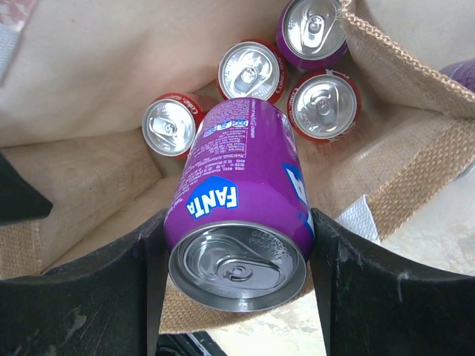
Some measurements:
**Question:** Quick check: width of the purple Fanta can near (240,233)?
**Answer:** approximately 6 centimetres

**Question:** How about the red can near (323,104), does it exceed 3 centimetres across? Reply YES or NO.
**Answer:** YES

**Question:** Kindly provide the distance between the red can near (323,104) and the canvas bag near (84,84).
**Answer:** approximately 21 centimetres

